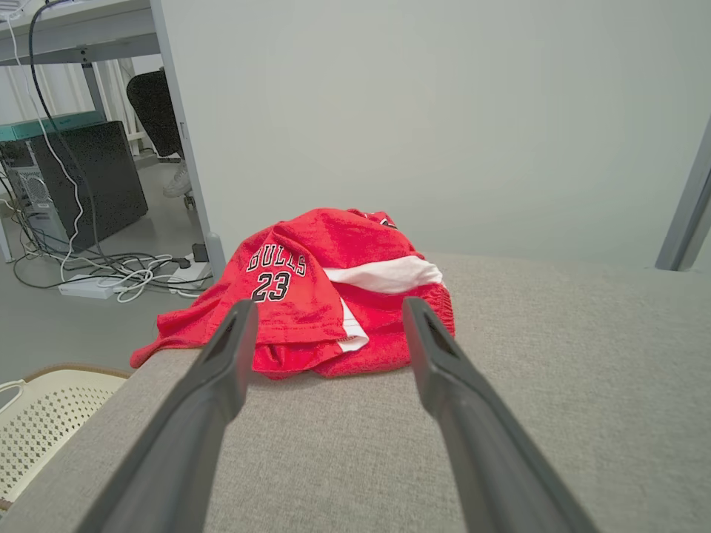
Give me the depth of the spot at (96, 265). 1305 millimetres
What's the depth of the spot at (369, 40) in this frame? 622 millimetres
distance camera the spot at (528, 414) 241 millimetres
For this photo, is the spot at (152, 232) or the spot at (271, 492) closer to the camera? The spot at (271, 492)
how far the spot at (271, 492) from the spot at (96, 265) 1424 millimetres
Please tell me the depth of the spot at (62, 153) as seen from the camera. 1222 millimetres
